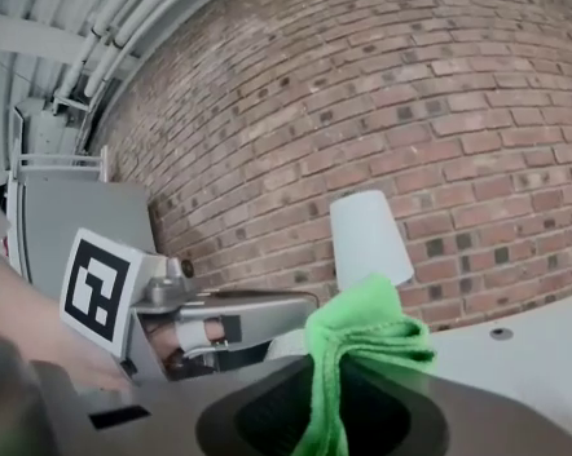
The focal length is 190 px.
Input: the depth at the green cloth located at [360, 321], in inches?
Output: 3.6 inches.
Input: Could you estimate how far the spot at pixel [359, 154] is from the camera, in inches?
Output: Depth: 18.6 inches.
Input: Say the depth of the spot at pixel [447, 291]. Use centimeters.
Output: Close to 37.0 centimeters.
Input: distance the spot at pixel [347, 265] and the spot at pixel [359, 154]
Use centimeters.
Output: It comes to 30.8 centimeters.
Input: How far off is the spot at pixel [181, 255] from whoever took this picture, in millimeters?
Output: Looks like 815 millimeters.
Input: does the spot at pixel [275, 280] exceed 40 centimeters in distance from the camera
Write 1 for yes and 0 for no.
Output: 1
